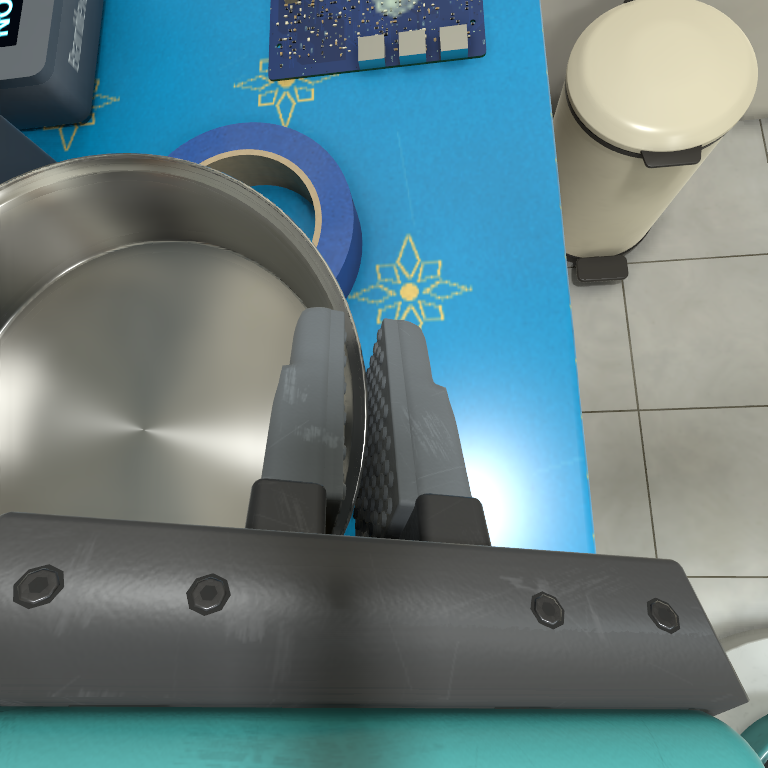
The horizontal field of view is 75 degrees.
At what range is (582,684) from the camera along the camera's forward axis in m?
0.06

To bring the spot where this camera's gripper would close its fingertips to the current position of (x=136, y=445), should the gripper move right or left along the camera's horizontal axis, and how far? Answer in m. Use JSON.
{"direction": "left", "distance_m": 0.068}

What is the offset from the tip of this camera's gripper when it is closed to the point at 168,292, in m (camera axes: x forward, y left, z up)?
(0.032, 0.062, 0.027)

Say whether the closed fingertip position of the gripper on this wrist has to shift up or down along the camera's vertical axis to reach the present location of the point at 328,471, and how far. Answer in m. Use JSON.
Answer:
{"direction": "down", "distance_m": 0.018}

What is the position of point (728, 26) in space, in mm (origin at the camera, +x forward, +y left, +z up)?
(673, -465, 483)

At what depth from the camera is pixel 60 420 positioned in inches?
6.27

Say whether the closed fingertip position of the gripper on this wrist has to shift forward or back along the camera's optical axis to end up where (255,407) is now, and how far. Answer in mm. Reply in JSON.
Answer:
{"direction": "forward", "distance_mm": 21}

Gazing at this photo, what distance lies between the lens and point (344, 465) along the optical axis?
13.2 cm

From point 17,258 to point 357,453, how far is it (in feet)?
0.43

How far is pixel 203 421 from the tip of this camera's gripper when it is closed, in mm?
54

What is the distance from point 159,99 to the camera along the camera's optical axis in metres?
0.29

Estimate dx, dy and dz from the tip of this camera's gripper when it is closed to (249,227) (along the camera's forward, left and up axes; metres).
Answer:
(0.014, 0.030, 0.042)

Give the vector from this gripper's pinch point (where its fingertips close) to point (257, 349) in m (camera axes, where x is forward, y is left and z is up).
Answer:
(0.025, 0.031, 0.007)

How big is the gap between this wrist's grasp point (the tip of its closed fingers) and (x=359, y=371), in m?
0.01

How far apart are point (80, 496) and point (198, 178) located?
0.10 m

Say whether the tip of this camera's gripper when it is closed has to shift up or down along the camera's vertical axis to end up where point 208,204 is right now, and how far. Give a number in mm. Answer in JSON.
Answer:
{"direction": "up", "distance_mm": 49}

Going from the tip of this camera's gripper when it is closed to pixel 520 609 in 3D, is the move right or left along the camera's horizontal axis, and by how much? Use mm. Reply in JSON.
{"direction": "right", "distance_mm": 27}

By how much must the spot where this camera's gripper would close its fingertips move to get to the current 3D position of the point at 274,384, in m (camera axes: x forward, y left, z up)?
(0.022, 0.025, -0.004)

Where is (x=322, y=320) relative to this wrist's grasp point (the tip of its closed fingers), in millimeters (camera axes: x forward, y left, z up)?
(-20, 5, 11)

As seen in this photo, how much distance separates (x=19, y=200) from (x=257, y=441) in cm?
9.8
